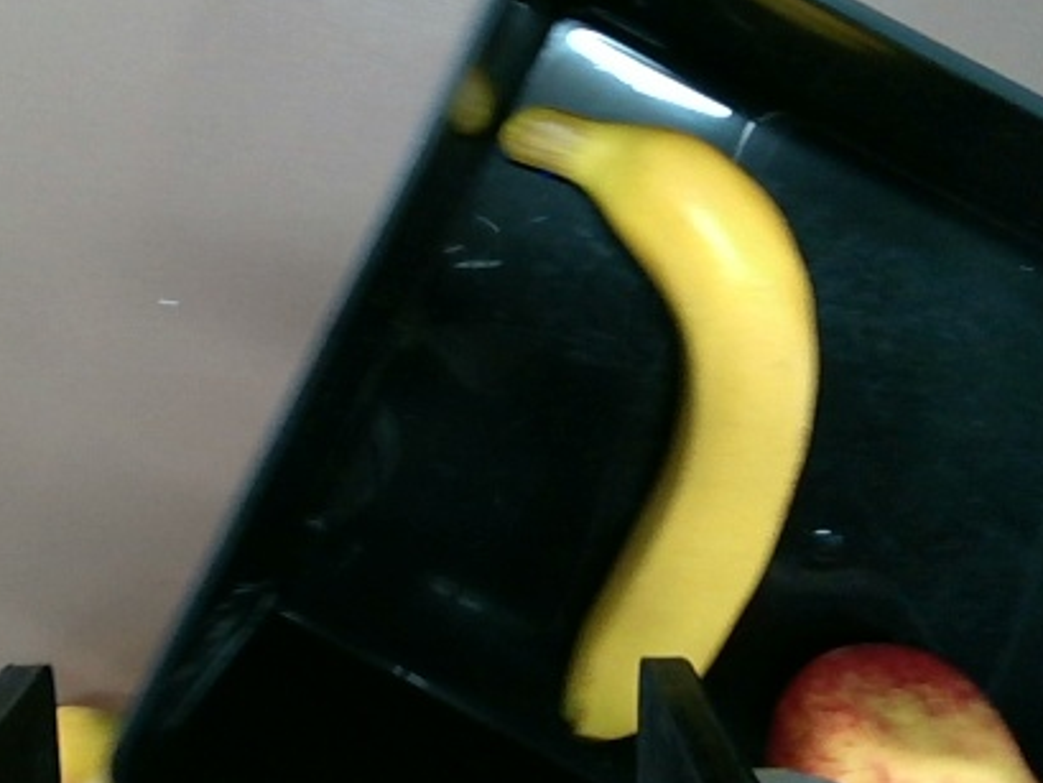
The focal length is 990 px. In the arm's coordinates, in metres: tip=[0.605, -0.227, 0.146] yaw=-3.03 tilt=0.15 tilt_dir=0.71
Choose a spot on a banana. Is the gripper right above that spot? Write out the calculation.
Banana: at (715, 376)
Going straight down, the gripper lands at: (445, 418)
Offset right in the picture ≈ 0.077 m
Offset up in the picture ≈ 0.024 m
Picture right, in the arm's axes = (cos(yaw), sin(yaw)) = (cos(-3.03), sin(-3.03)) = (-0.994, -0.111)
Picture up, in the arm's axes = (-sin(yaw), cos(yaw)) = (0.111, -0.994)
Move = offset right · picture right + offset up · picture up = 0.077 · (-0.994, -0.111) + 0.024 · (0.111, -0.994) = (-0.074, -0.032) m
Target = tip + move = (0.605, -0.227) + (-0.074, -0.032) = (0.531, -0.259) m
Length of the move = √((-0.074)² + (-0.032)²) = 0.081 m
Lined up (within 0.02 m)? 0.081 ≥ 0.02, so no
